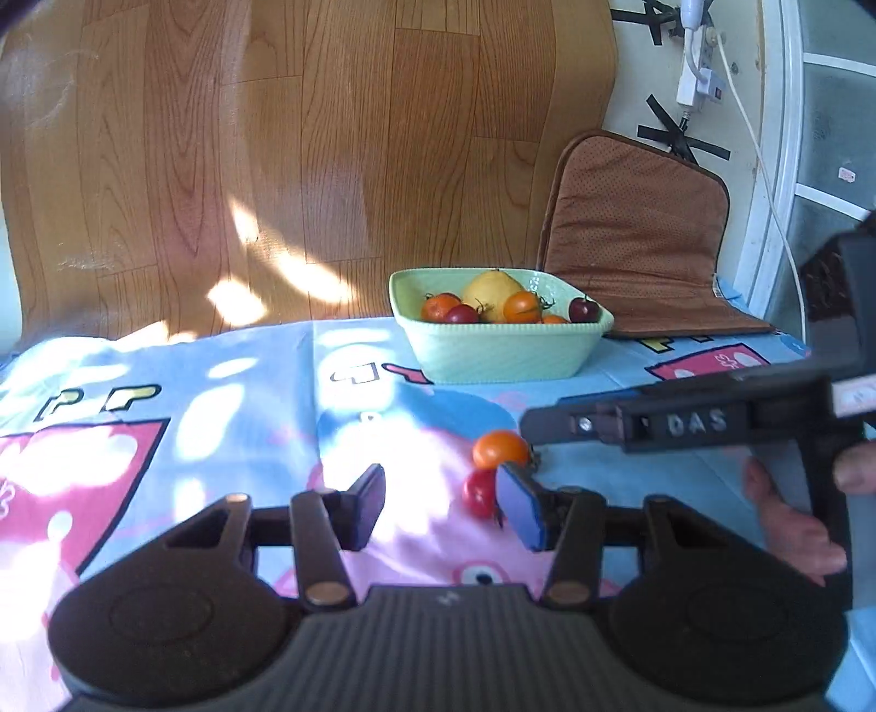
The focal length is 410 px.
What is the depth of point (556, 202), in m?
0.451
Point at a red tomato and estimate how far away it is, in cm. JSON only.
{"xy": [478, 493], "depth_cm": 19.1}
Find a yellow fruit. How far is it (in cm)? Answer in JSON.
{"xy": [491, 288], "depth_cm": 35.2}
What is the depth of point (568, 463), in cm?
23.3
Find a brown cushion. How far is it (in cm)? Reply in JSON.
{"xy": [635, 235], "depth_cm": 49.9}
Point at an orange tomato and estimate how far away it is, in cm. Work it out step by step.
Location: (501, 448)
Edges: (472, 451), (528, 446)
Size in the image = sqrt((528 - 472)^2 + (451 - 446)^2) = 56 px
Physical size: about 3.1 cm
Distance = focal length * physical size / size in the image = 410 * 3.1 / 56 = 22.7 cm
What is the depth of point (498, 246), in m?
0.477
